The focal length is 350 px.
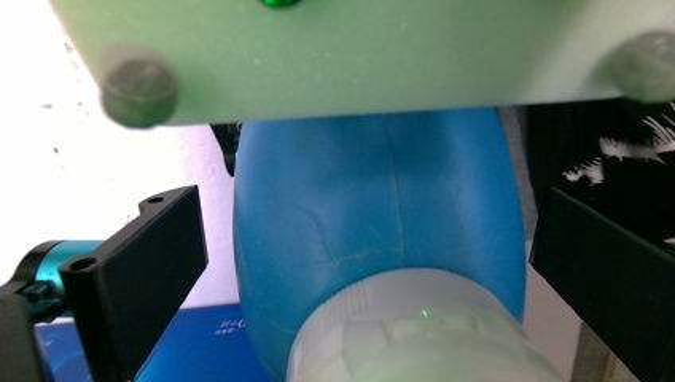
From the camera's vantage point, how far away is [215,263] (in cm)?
28.6

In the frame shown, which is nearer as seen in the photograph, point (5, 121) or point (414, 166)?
point (414, 166)

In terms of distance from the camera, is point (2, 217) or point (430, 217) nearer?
point (430, 217)

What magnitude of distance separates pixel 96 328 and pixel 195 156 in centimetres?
21.3

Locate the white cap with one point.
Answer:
(414,330)

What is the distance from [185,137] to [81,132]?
0.247 feet

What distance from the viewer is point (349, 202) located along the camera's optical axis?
0.073 m

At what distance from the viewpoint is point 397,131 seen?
0.225 feet

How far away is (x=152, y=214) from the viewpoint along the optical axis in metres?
0.080

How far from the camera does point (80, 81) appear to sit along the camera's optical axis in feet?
0.789

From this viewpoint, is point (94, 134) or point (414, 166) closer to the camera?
point (414, 166)

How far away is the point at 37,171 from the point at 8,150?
2.3cm

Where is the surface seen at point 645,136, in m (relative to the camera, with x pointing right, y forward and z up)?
(0.256, 0.285, 0.046)

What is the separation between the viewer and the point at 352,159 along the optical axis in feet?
0.227

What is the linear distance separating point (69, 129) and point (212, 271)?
0.149 meters

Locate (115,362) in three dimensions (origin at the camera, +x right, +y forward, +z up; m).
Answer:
(-0.042, 0.065, -0.032)

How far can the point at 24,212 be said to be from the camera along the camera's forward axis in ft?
0.881

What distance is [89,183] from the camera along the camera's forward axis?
263 mm
